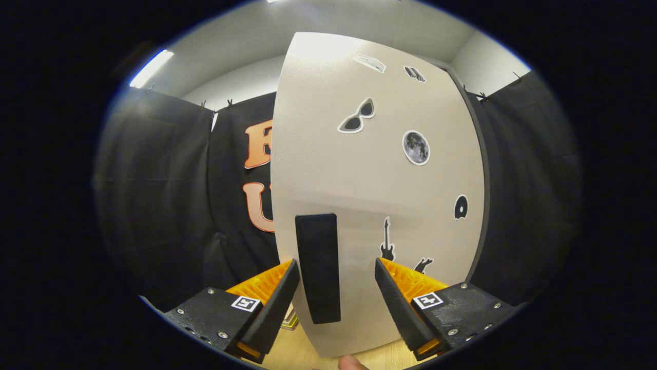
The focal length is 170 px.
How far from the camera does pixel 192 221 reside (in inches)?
27.24

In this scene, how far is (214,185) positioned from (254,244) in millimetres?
455

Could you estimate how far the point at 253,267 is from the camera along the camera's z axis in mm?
834

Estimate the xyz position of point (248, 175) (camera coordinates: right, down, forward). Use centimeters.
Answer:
(-45.5, -10.0, 81.9)

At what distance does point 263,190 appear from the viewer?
0.798 metres

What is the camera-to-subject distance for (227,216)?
0.822 meters

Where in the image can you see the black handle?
[318, 267]

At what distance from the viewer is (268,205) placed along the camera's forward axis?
0.792 metres

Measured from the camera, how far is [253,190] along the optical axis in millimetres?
810

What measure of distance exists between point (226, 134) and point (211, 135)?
0.433 feet

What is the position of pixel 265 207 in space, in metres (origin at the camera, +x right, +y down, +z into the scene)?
(-0.339, 0.093, 0.796)

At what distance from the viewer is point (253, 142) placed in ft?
2.707

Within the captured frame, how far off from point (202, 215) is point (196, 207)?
0.066 meters

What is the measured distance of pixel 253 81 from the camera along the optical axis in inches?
35.69

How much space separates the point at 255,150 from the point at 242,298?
900 millimetres
